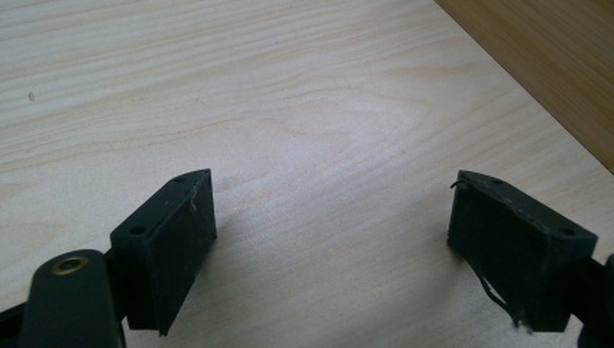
Camera distance of the spot at pixel column 342, row 329?
A) 28.7 inches
B) 7.0 inches
C) 14.2 inches
D) 3.5 inches
Answer: D)
Which has the lower depth value, the spot at pixel column 116, row 29 or the spot at pixel column 187, row 160?
A) the spot at pixel column 187, row 160
B) the spot at pixel column 116, row 29
Answer: A)
How far away does the spot at pixel column 593, row 97 sit from the point where this was shot?
A) 9.2 inches
B) 4.3 inches
Answer: B)
Depth reading at the spot at pixel column 472, row 311?
A) 3.6 inches
B) 1.7 inches
Answer: A)
Estimate depth: the spot at pixel column 233, row 192.
A) 2.6 inches
B) 4.3 inches
C) 6.9 inches
Answer: B)
